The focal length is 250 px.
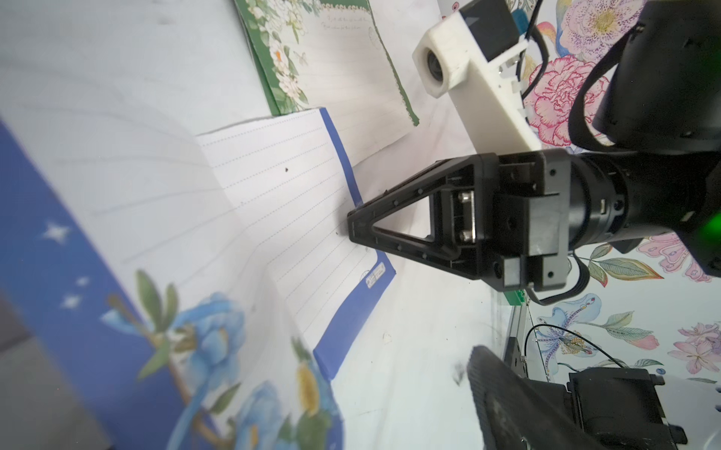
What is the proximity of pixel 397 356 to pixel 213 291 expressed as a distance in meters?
0.134

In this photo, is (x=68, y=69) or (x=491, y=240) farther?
(x=491, y=240)

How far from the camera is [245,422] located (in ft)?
0.306

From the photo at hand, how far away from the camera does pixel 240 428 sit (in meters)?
0.092

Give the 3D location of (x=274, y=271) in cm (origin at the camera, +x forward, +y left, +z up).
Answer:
(12.1, 3.9, -2.3)

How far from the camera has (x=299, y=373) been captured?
0.396 ft

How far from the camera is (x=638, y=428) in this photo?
9.61 inches

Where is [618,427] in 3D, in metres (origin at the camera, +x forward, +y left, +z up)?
(0.251, -0.260, -0.195)

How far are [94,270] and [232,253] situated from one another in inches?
1.60

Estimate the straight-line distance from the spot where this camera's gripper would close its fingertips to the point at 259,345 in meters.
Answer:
0.044

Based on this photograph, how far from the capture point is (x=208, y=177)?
10.5cm

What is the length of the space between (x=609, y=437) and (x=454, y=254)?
0.292 metres

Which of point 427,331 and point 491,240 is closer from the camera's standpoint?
point 491,240

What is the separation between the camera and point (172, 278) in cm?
8.9

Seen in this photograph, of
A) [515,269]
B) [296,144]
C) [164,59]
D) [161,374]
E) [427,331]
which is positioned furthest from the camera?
[427,331]

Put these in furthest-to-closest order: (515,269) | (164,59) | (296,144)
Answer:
(296,144) > (515,269) > (164,59)

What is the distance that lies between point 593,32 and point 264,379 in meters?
0.673

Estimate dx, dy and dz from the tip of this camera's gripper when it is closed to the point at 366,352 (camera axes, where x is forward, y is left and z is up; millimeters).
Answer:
(63, -5, -28)

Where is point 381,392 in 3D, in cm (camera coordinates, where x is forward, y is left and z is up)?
(16.1, -1.6, -10.4)

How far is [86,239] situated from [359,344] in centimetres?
13.2

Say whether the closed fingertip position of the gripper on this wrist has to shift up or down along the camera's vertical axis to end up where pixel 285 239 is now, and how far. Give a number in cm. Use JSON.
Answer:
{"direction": "up", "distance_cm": 4.1}

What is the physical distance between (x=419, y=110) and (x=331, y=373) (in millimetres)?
279

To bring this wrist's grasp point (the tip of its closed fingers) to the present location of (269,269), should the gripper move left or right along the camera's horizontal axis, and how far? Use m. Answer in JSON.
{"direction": "left", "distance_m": 0.041}

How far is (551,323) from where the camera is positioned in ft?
1.887

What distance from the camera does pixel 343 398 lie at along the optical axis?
0.138 m

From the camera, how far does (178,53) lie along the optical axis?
0.345 feet

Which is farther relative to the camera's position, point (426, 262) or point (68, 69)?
point (426, 262)
